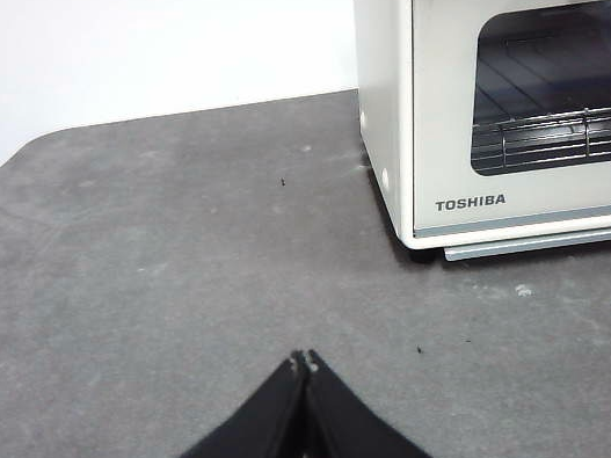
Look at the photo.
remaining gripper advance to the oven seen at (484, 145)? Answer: 19.7cm.
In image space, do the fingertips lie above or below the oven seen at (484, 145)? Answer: Below.
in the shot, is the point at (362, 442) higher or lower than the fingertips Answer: Lower.
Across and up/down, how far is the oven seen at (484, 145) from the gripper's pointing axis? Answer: Right 10.1cm; up 2.8cm.
